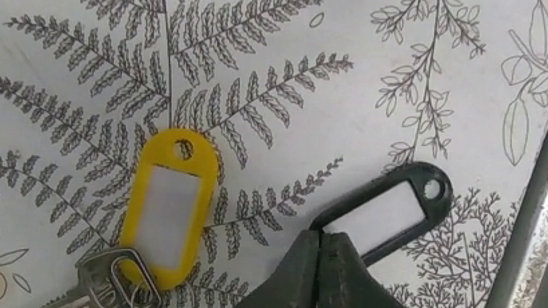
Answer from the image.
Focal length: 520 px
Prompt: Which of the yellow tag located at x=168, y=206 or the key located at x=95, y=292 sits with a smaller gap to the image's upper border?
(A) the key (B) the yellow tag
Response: B

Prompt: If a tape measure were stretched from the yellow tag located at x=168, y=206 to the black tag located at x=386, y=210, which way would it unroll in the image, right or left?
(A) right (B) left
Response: A

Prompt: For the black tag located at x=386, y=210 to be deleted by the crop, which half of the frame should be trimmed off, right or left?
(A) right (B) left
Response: A

